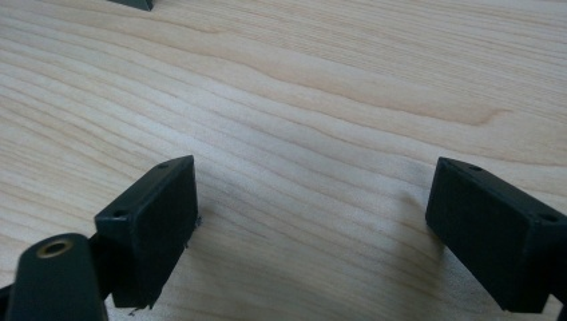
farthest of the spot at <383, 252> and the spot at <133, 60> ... The spot at <133, 60>
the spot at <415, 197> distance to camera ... 10.5 cm
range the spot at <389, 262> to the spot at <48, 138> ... 14.0 cm
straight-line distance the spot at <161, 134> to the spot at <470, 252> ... 11.2 cm
